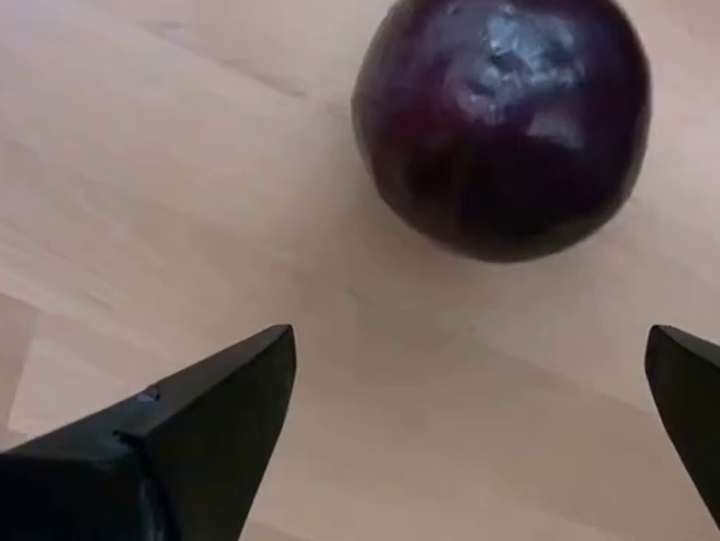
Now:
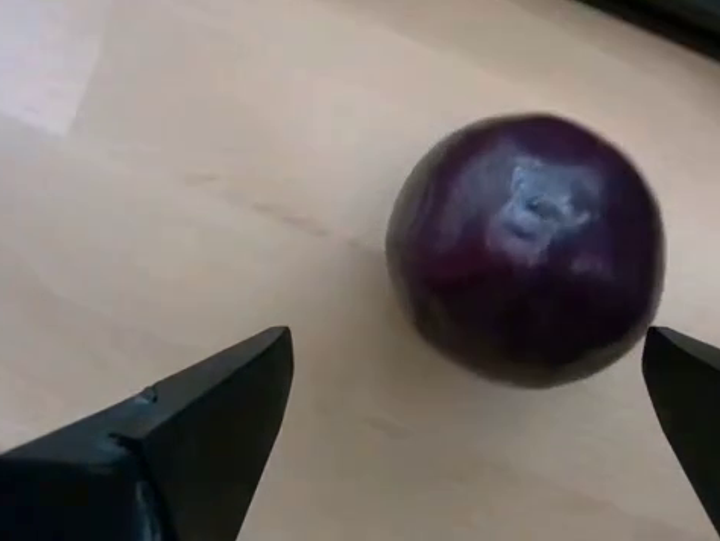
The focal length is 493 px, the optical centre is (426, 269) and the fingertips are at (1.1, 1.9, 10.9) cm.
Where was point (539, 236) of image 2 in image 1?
[498, 92]
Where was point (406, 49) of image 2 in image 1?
out of view
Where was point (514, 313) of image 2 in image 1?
[472, 181]
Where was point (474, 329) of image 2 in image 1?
[430, 194]
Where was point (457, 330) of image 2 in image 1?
[413, 199]
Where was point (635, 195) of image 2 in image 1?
[619, 52]
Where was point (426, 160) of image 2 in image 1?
[395, 5]
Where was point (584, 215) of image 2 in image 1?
[553, 70]
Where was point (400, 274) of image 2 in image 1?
[363, 137]
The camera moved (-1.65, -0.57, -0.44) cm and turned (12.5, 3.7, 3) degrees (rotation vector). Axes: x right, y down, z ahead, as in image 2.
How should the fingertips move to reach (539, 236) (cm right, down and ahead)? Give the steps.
Match in image 1: (498, 92)
Lens distortion: small
Corrected for the turn = (498, 92) rotated by (-12.5, -3.7, -3) degrees = (457, 205)
Disparity in x = 457 - 539 = -82 px
Pixels from centre = 457 - 426 = 31 px
Depth = (focal length * move right - pixels from centre * move ahead) / disparity = (493 * (-1.65) - 31 * (-0.44)) / (-82) = (-813.45 - (-13.64)) / (-82) = -799.81 / (-82) = 9.8 cm
Right of the camera = (x - centre x) * depth / focal length = (539 - 426) * 9.8 / 493 = 2.2 cm
Down from the camera = (y - centre y) * depth / focal length = (236 - 269) * 9.8 / 493 = -0.7 cm
Offset = (right, down, depth) - fingertips = (2.2, -0.7, 9.8) - (1.1, 1.9, 10.9) = (1.1, -2.6, -1.1) cm
Between the fingers? no
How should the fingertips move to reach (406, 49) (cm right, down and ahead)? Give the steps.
Match in image 1: out of view, so can't triangulate
Depth by eye ~ 15.4 cm
Right of the camera = (x - centre x) * depth / focal length = (406 - 426) * 15.4 / 493 = -0.6 cm
Down from the camera = (y - centre y) * depth / focal length = (49 - 269) * 15.4 / 493 = -6.9 cm
Offset = (right, down, depth) - fingertips = (-0.6, -6.9, 15.4) - (1.1, 1.9, 10.9) = (-1.7, -8.8, 4.5) cm
Between the fingers? no
